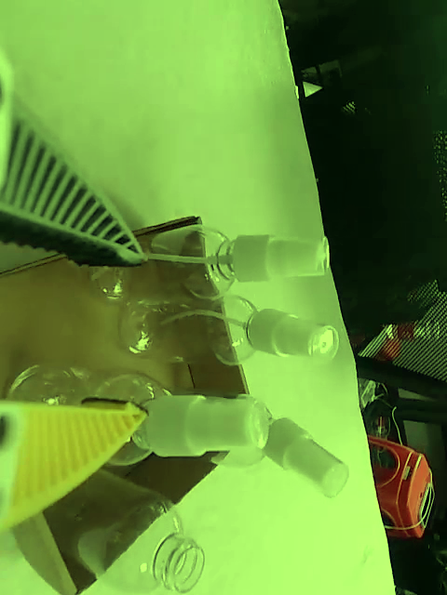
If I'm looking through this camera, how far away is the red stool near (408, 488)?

152.1 cm

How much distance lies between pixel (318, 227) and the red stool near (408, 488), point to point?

139.0 cm

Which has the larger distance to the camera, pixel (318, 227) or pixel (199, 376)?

pixel (318, 227)

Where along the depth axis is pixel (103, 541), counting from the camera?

19.5 cm

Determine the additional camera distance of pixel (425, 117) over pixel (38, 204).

40.1 cm

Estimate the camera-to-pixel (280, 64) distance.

46.2 cm

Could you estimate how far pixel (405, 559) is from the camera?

148.1 cm

